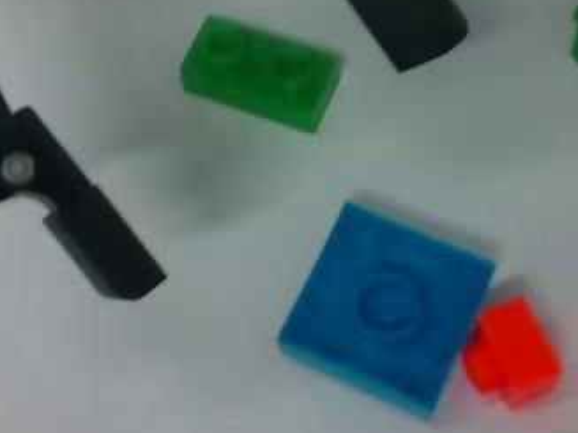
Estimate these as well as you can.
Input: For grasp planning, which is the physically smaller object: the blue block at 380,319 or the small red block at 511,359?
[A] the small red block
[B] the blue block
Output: A
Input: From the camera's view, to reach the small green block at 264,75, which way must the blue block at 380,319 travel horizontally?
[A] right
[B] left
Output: B
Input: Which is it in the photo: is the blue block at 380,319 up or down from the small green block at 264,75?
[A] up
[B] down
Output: B
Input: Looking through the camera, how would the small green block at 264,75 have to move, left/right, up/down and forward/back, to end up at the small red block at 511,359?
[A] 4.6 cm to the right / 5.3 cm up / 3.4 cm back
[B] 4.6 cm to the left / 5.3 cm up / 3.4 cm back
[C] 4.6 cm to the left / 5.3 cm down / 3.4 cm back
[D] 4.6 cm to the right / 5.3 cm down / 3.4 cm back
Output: D
